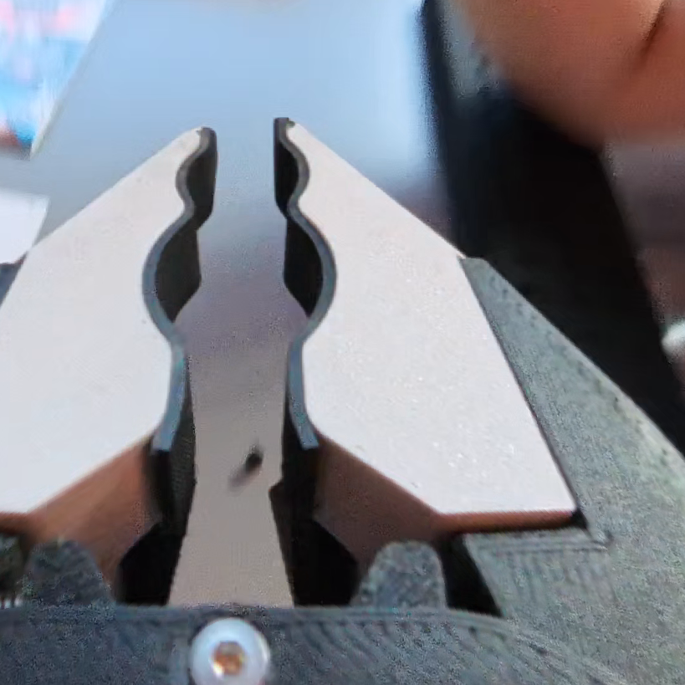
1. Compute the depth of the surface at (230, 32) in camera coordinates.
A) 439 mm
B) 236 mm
A)
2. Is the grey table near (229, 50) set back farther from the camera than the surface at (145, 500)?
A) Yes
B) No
A)
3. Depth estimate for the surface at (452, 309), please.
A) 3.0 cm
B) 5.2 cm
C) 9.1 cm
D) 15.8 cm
C)
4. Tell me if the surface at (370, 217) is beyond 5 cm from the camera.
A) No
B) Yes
B)
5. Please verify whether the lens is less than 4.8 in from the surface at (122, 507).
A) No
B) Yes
B)
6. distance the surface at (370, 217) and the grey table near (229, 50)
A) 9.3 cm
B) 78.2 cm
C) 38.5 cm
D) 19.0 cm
C)
